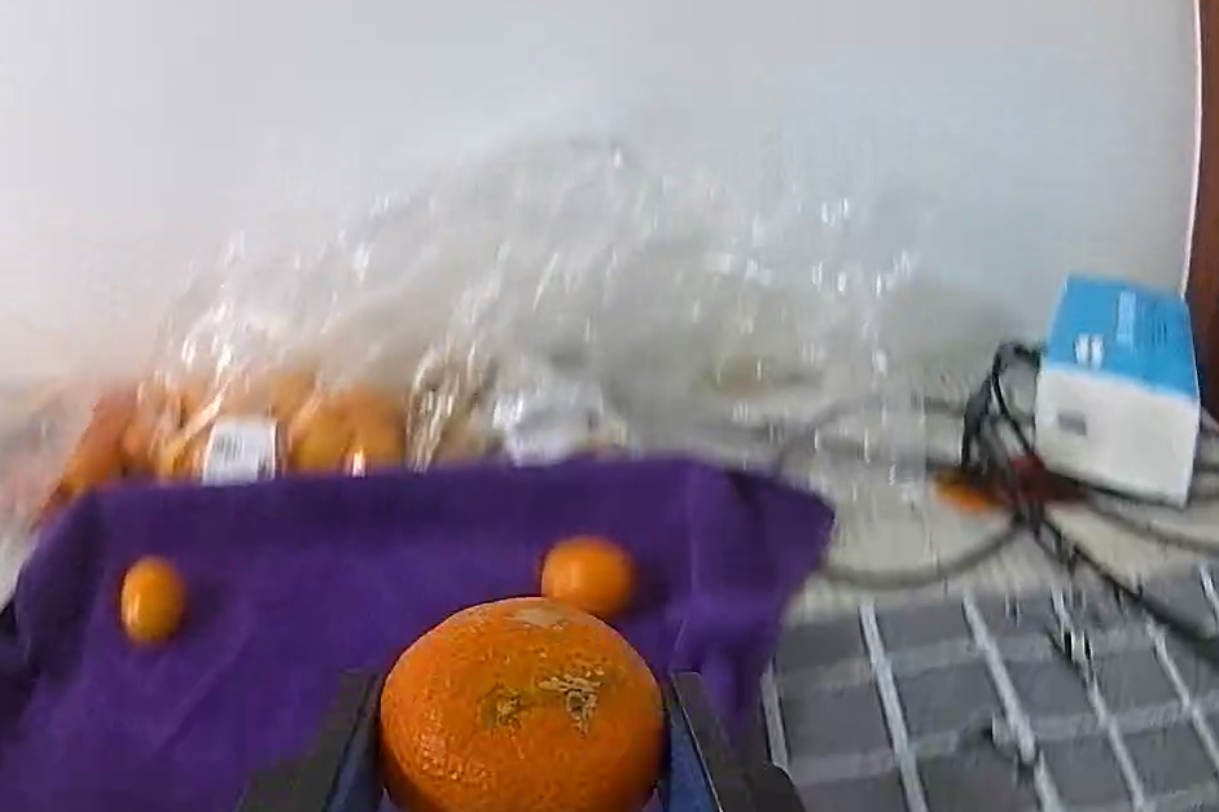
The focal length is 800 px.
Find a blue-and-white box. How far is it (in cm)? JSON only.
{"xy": [1121, 412], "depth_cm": 29.5}
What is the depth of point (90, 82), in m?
0.42
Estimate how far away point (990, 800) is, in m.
0.21
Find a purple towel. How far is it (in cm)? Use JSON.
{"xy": [48, 745], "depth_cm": 29.3}
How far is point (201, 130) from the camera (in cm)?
44.0
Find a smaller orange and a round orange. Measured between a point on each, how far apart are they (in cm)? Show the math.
Smaller orange: at (587, 576), depth ≈ 29.8 cm
Round orange: at (522, 716), depth ≈ 9.7 cm
Gap in the image plane ≈ 2.5 cm
Depth gap = 29.8 − 9.7 = 20.1 cm
Straight-line distance = √(gap in the image plane² + depth gap²) = √(2.5² + 20.1²) = 20.3 cm
